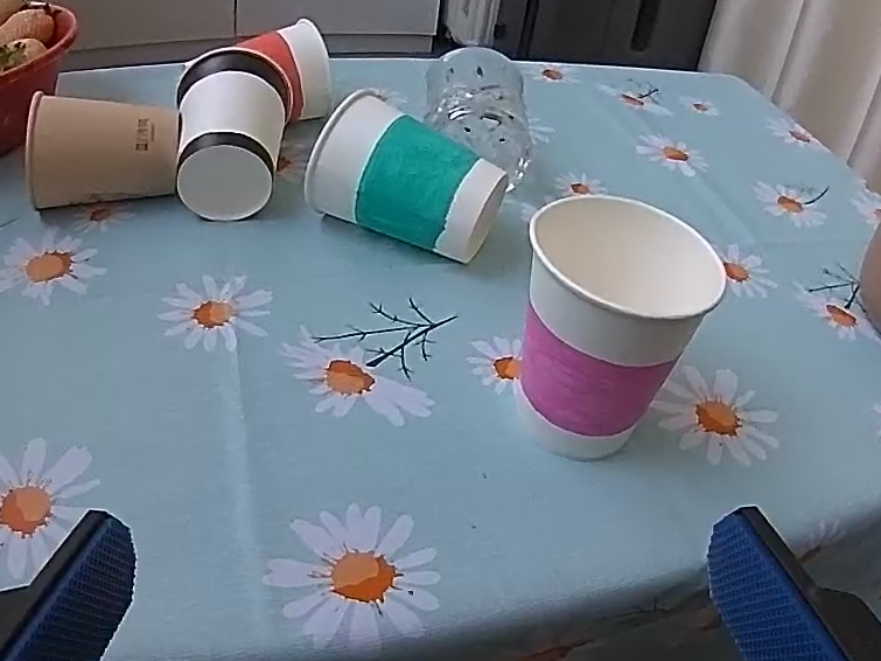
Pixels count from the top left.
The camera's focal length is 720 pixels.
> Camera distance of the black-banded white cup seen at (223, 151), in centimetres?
The camera is 36.7cm from the black-banded white cup seen at (223, 151).
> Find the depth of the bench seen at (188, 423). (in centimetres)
29.0cm or so.
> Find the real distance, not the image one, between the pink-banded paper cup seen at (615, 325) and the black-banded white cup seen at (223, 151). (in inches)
approx 9.2in
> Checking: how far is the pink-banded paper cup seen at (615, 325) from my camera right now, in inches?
Estimated at 9.5in.
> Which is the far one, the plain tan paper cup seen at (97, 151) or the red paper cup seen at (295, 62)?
Probably the red paper cup.
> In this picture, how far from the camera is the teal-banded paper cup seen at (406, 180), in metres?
The camera is 0.362m from the teal-banded paper cup seen at (406, 180).
